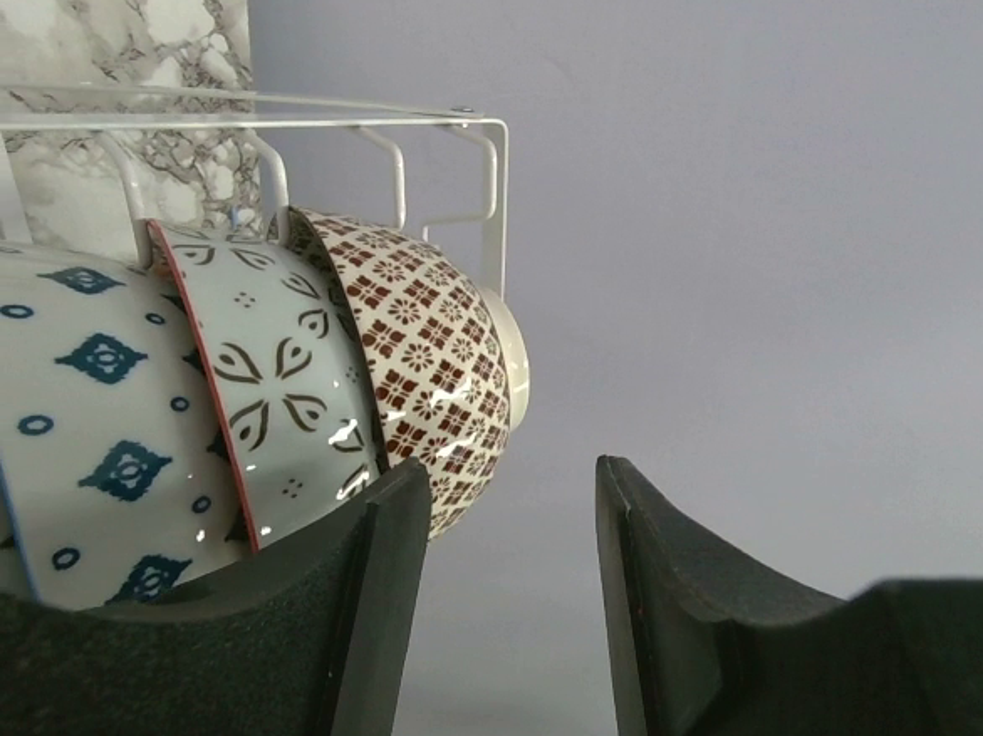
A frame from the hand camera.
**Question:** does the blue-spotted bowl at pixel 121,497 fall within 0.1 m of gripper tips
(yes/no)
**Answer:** Yes.

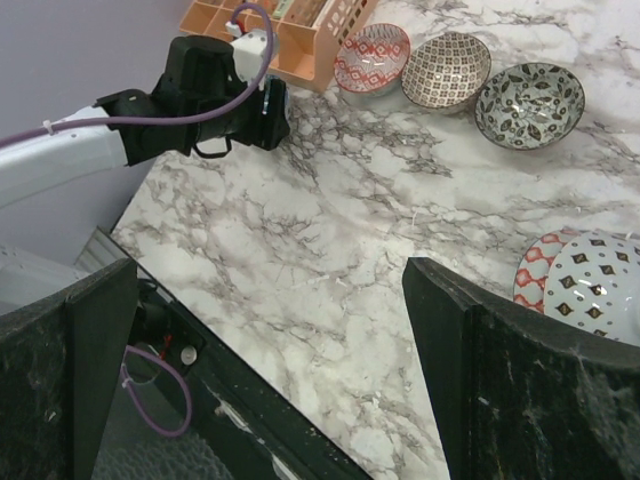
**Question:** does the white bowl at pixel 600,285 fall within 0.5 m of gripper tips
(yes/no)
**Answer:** Yes.

